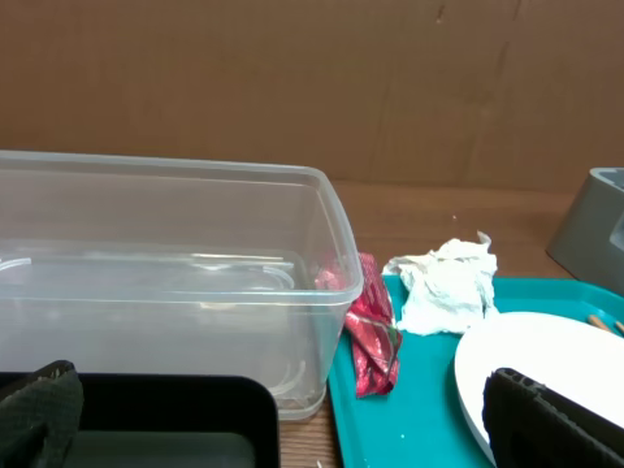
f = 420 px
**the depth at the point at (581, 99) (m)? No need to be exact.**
Roughly 0.61 m.

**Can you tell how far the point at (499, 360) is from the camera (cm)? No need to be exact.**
Roughly 34 cm.

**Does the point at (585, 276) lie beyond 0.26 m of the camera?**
Yes.

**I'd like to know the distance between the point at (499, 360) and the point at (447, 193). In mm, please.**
Looks like 344 mm.

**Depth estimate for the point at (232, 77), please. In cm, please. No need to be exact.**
It's about 53 cm away.

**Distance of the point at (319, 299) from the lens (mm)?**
221 mm.

